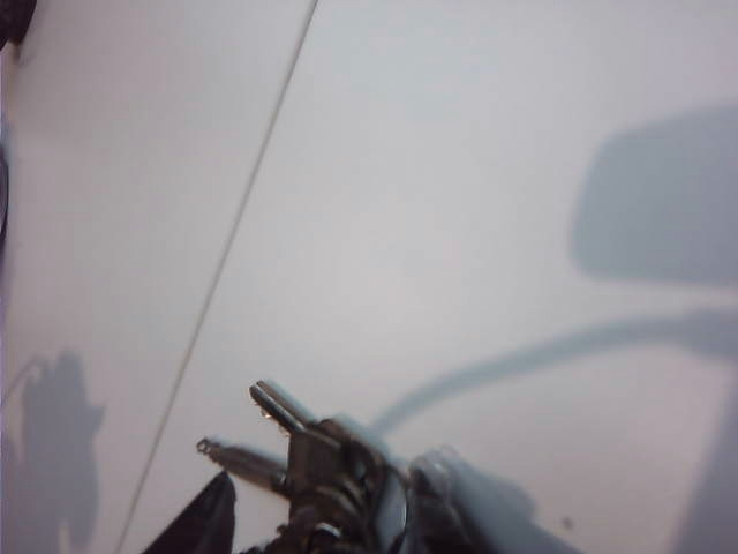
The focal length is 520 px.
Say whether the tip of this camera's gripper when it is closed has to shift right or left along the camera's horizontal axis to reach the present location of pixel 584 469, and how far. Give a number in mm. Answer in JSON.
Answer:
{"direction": "right", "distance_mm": 41}

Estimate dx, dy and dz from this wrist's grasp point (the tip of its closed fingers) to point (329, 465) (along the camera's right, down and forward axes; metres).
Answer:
(-0.001, 0.002, 0.014)

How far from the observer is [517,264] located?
94 mm

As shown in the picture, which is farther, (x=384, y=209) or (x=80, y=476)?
(x=80, y=476)

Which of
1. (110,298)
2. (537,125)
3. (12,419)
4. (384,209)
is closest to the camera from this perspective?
(537,125)

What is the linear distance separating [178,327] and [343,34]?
4.22 inches

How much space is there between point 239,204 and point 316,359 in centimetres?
6.0

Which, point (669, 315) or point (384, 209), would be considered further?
point (384, 209)

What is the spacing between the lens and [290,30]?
15.2 centimetres

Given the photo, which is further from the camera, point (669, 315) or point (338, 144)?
point (338, 144)

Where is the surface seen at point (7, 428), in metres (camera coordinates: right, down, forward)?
(-0.216, 0.090, 0.307)

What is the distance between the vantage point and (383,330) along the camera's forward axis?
114mm

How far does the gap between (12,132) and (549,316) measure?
43.6 cm

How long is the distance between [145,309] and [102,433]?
5.8 cm

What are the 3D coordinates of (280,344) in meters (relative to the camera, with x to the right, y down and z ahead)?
(-0.025, 0.018, 0.138)

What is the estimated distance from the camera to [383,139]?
12.0 centimetres

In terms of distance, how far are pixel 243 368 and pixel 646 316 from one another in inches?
4.18

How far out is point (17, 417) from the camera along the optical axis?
295 millimetres

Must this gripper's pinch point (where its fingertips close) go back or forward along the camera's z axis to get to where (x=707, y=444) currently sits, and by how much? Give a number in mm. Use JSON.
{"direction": "back", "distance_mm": 25}

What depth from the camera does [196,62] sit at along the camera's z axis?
0.622ft

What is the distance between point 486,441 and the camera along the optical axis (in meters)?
0.094

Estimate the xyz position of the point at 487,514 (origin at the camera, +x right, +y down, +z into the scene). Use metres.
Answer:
(0.019, 0.042, 0.092)

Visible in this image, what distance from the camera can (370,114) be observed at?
0.407 ft

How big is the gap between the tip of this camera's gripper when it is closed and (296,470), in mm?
24

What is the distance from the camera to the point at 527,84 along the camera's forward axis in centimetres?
9.6

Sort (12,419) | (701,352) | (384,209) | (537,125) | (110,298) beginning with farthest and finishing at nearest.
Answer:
(12,419) > (110,298) > (384,209) > (537,125) > (701,352)

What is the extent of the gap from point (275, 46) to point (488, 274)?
103 mm
